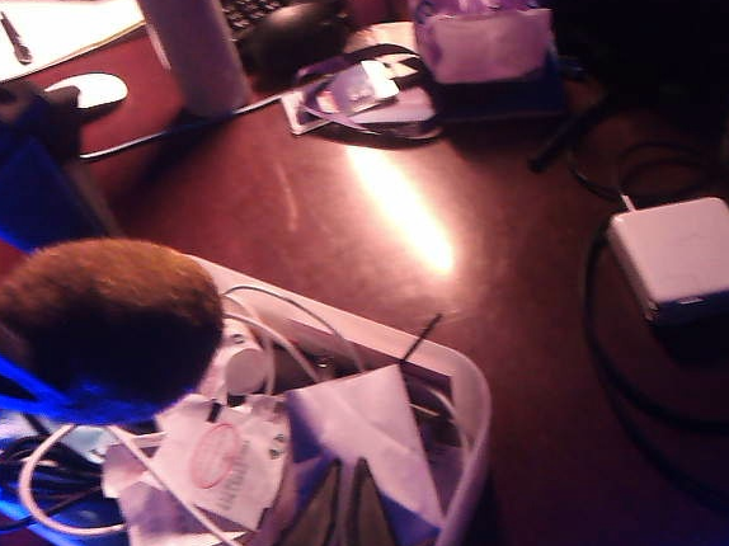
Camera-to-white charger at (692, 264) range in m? Around 0.373 meters.
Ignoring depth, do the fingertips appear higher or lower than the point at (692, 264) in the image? The fingertips are lower in the image.
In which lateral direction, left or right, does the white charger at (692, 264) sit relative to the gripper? Right, that's it.
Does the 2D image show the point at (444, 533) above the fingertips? No.
